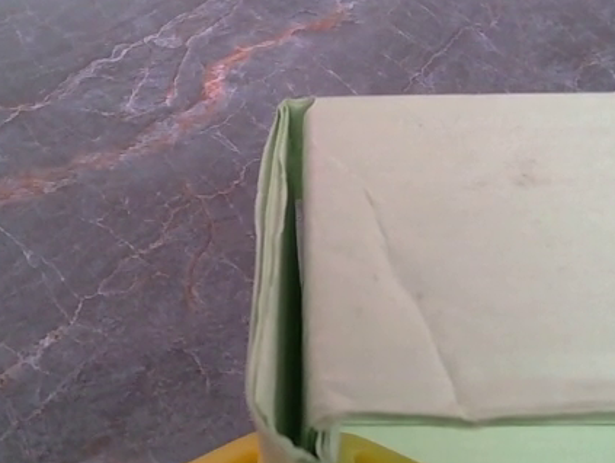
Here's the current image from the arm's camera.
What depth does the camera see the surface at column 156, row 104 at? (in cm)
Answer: 19.7
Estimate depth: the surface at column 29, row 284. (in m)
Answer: 0.152
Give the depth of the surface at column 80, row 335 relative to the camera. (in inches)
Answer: 5.8
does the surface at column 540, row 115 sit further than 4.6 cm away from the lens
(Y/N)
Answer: Y
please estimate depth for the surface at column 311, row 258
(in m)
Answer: 0.069
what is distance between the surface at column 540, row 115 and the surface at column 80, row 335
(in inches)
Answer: 4.7
